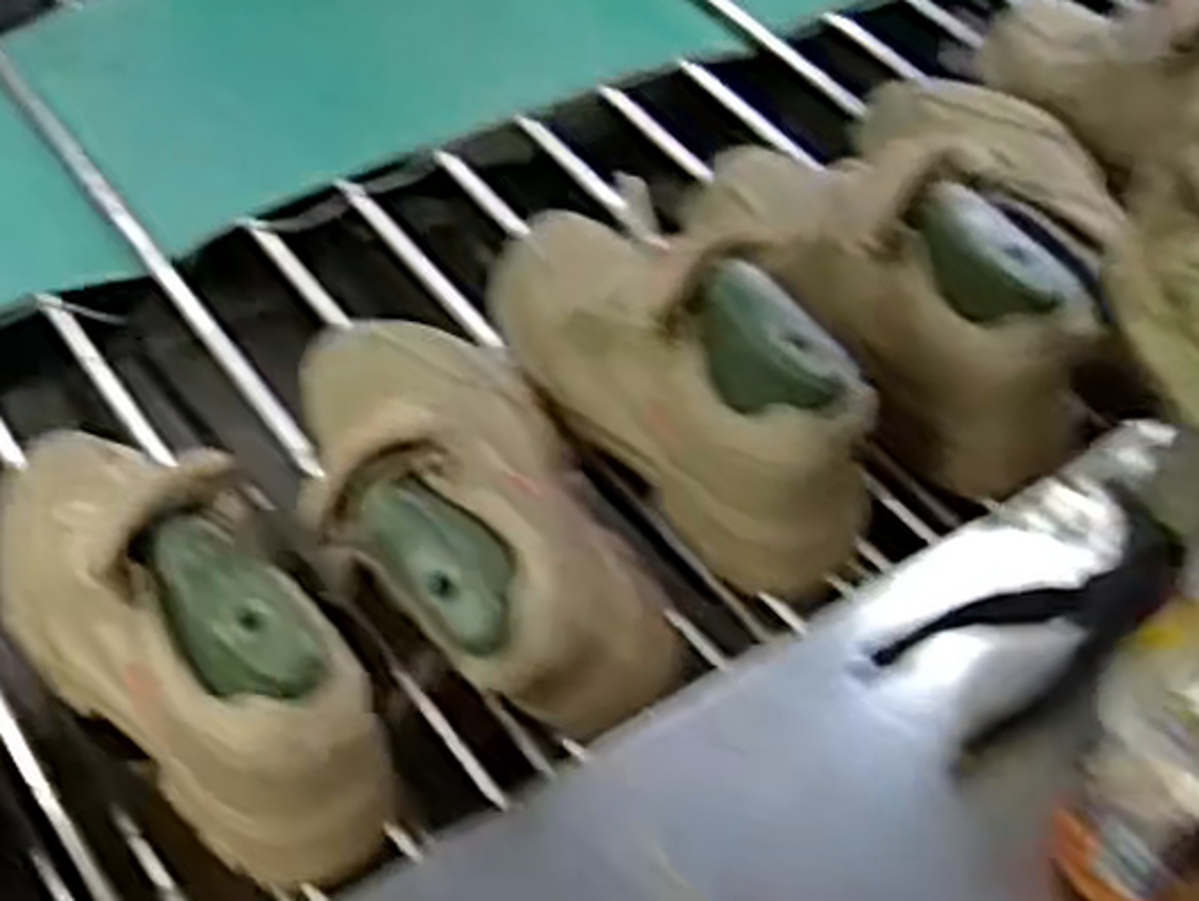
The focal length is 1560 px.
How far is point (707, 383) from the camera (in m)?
0.80
